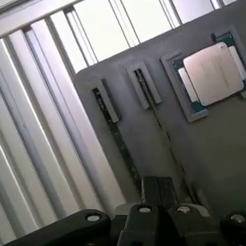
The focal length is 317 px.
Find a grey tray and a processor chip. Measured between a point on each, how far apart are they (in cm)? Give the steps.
Grey tray: pixel (237, 151), depth ≈ 26.3 cm
Processor chip: pixel (214, 74), depth ≈ 24.9 cm
Difference in the image plane ≈ 6.8 cm
Depth difference = 26.3 - 24.9 = 1.4 cm
Total distance = sqrt(difference in the image plane^2 + depth difference^2) = sqrt(6.8^2 + 1.4^2) = 6.9 cm
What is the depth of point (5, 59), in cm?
27.3
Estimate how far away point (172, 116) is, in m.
0.264
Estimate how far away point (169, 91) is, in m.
0.262
